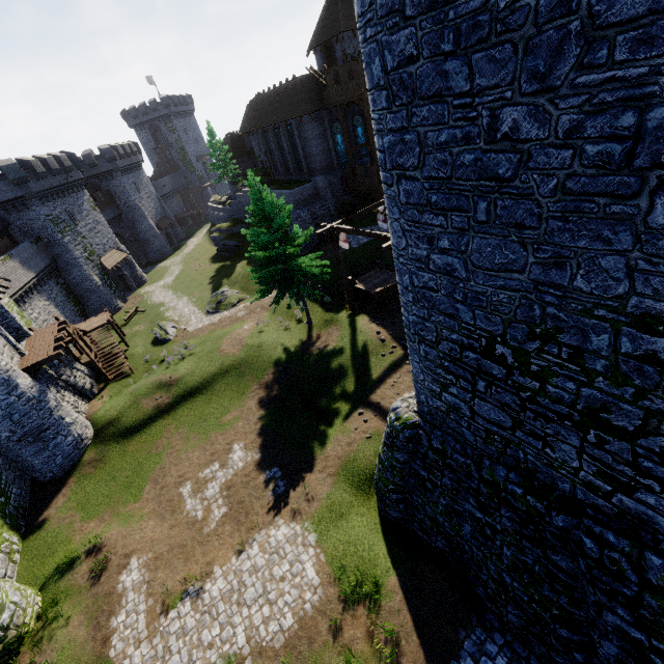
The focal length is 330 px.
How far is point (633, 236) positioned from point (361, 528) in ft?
41.5

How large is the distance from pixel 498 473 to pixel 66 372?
1128 inches

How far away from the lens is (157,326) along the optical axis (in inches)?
1352

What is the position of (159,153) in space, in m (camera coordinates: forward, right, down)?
(71.19, -37.04, -38.37)

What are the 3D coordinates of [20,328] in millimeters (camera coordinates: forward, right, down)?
(22125, -20777, -242)

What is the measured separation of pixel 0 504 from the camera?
16.3m

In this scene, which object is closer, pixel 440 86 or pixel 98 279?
pixel 440 86

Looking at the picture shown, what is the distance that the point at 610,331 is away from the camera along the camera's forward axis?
14.0 feet

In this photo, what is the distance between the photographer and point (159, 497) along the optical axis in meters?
16.6

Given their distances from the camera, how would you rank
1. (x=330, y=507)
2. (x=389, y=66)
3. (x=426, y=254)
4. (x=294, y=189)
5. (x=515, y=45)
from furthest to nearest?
(x=294, y=189), (x=330, y=507), (x=426, y=254), (x=389, y=66), (x=515, y=45)

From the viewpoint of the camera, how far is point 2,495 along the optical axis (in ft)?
55.1

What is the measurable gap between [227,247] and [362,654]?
157 ft

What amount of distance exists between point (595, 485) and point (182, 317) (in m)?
35.5

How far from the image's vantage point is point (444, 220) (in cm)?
546

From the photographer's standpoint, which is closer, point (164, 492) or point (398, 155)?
point (398, 155)

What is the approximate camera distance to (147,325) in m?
35.1

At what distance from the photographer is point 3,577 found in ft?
46.4

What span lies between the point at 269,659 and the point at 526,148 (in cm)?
1427

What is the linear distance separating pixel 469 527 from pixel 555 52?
10055mm

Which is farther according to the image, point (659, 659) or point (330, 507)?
point (330, 507)

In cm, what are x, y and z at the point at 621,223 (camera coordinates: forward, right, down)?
(362, 316, -118)

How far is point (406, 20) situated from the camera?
434cm

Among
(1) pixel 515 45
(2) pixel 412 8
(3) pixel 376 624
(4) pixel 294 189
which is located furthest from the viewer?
(4) pixel 294 189
